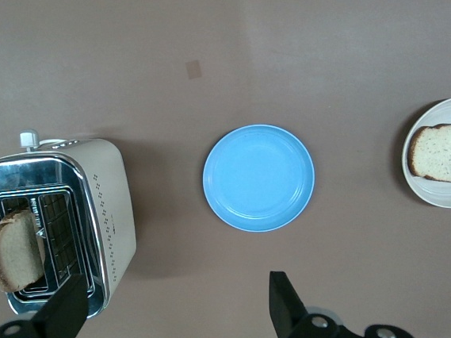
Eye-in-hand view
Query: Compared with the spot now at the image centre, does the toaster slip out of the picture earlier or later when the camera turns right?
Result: earlier
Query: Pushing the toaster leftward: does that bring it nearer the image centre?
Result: no
